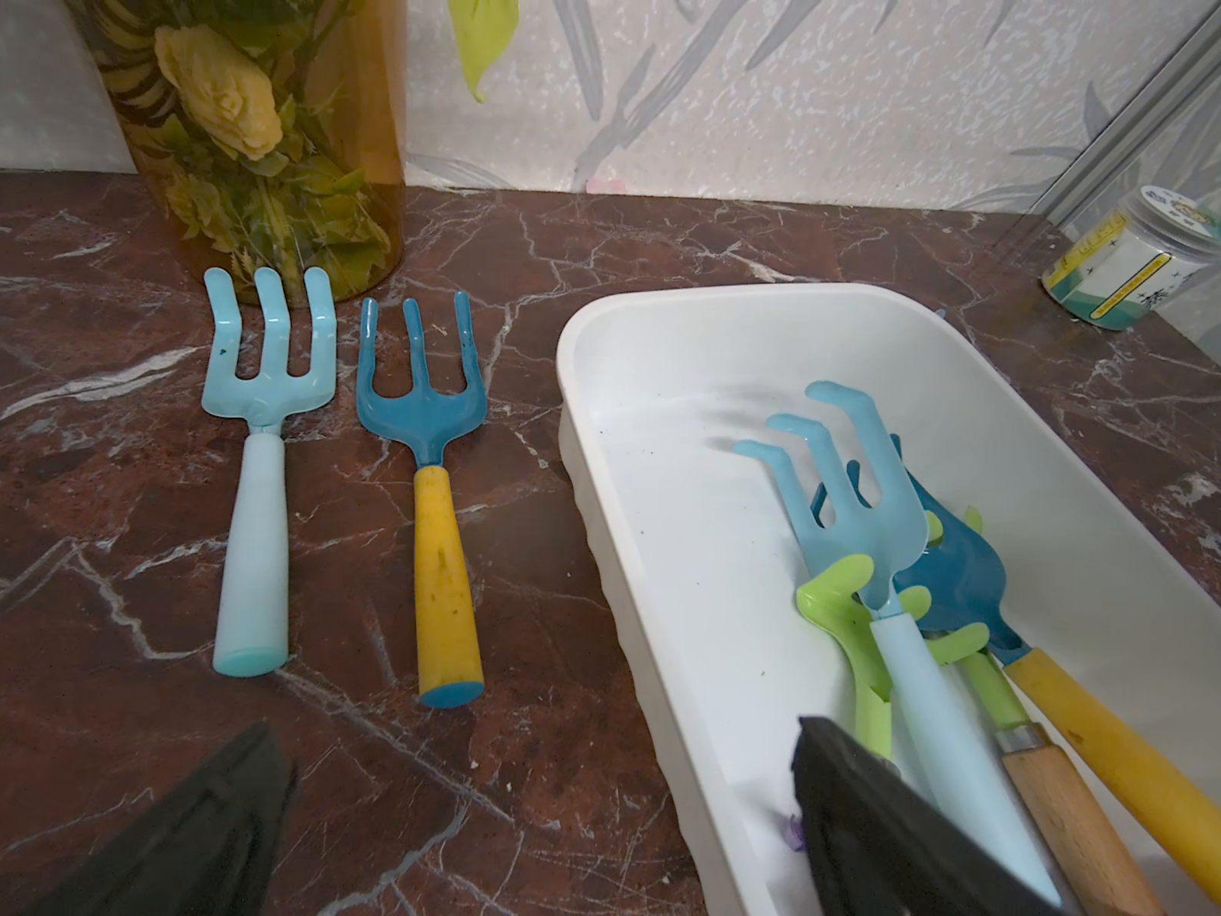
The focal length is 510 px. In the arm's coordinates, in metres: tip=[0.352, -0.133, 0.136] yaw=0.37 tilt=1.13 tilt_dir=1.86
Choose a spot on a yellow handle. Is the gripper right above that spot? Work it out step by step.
Yellow handle: pixel (450, 672)
Where the gripper would land: (480, 811)
Offset right in the image: about -0.016 m
Offset up in the image: about 0.039 m
Image right, in the arm's axes = (cos(yaw), sin(yaw)) = (cos(0.37), sin(0.37)) = (0.932, 0.362)
Image up, in the arm's axes = (-sin(yaw), cos(yaw)) = (-0.362, 0.932)
Move = offset right * image right + offset up * image up = -0.016 * (0.932, 0.362) + 0.039 * (-0.362, 0.932) = (-0.029, 0.031) m
New position = tip + move = (0.352, -0.133) + (-0.029, 0.031) = (0.323, -0.102) m
Length of the move = sqrt((-0.029)^2 + 0.031^2) = 0.042 m
Lined up (within 0.02 m)? 0.042 >= 0.02, so no
